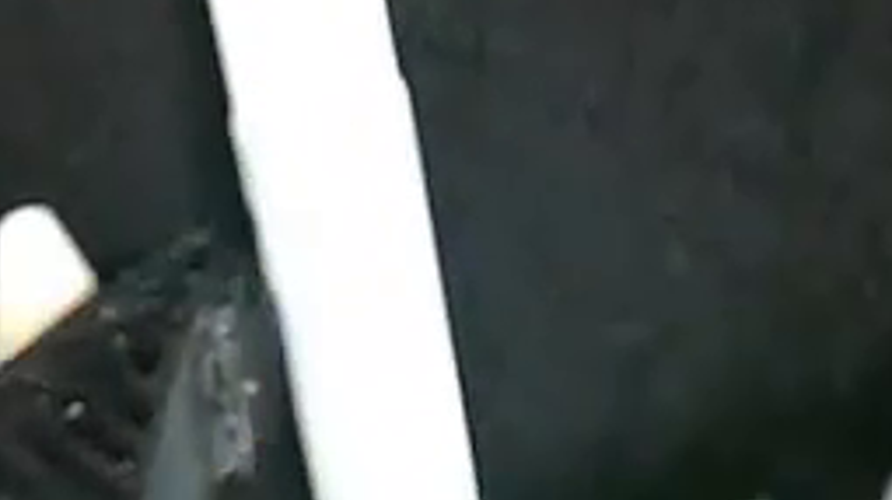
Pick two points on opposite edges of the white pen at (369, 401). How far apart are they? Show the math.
Real size ≈ 1.2 cm
Endpoints: (296, 417), (461, 383)
Size in pixels = √((461 − 296)² + (417 − 383)²) = 168 px
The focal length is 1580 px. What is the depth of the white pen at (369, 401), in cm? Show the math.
Distance from the camera = focal length × real size ÷ size in pixels = 1580 × 1.2 ÷ 168 = 11.3 cm
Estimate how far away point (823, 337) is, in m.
0.124
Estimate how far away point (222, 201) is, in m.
0.118
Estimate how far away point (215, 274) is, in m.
0.115
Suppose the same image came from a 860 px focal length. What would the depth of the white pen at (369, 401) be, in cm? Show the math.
Distance from the camera = focal length × real size ÷ size in pixels = 860 × 1.2 ÷ 168 = 6.1 cm
